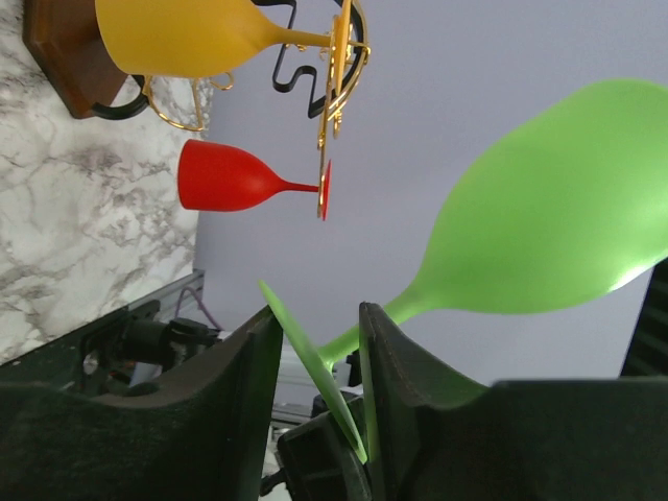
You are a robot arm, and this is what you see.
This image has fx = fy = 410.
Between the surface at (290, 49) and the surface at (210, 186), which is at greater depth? the surface at (290, 49)
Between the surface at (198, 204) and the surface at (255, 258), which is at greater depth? the surface at (255, 258)
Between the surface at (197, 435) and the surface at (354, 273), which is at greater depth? the surface at (354, 273)
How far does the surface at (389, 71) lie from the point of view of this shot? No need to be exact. roughly 815 mm
